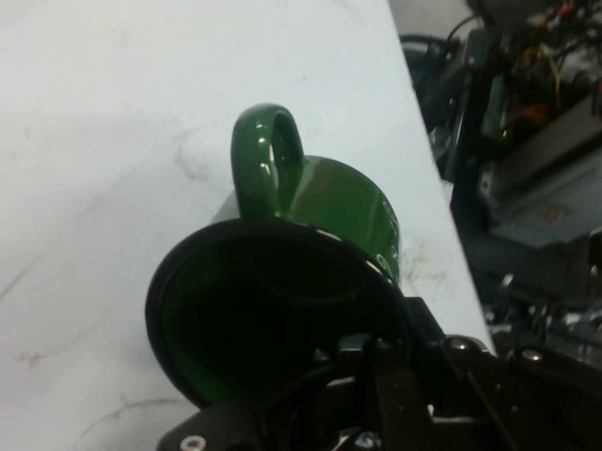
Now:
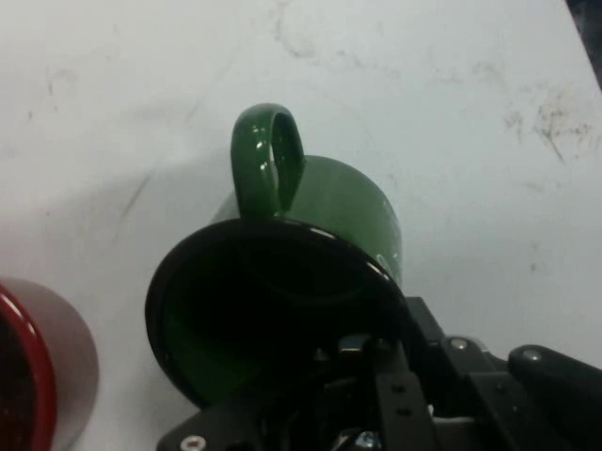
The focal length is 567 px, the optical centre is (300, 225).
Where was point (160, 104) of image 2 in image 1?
[53, 207]
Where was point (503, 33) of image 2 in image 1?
[378, 184]
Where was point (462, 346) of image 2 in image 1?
on the gripper
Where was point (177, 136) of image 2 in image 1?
[63, 237]
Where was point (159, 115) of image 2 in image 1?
[50, 216]
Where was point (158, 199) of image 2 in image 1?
[31, 295]
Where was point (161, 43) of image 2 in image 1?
[66, 153]
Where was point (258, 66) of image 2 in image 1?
[153, 183]
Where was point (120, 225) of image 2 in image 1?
out of view
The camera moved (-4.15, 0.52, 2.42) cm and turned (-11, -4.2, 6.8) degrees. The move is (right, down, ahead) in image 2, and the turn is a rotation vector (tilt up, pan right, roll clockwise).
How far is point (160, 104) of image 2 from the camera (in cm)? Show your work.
Same point in image 1: (53, 207)
Lens distortion: small
Corrected for the turn = (53, 207) rotated by (11, 4.2, -6.8) degrees = (90, 125)
Shift in x = 90 - 160 = -70 px
Pixels from centre = 90 - 300 = -210 px
Depth = (focal length * move right - pixels from centre * move ahead) / shift = (567 * (-4.15) - (-210) * 2.42) / (-70) = (-2353.05 - (-508.2)) / (-70) = -1844.85 / (-70) = 26.4 cm
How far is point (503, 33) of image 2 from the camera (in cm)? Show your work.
Same point in image 1: (378, 184)
Lens distortion: small
Corrected for the turn = (378, 184) rotated by (11, 4.2, -6.8) degrees = (412, 58)
Shift in x = 412 - 503 = -91 px
Pixels from centre = 412 - 300 = 112 px
Depth = (focal length * move right - pixels from centre * move ahead) / shift = (567 * (-4.15) - 112 * 2.42) / (-91) = (-2353.05 - 271.04) / (-91) = -2624.09 / (-91) = 28.8 cm
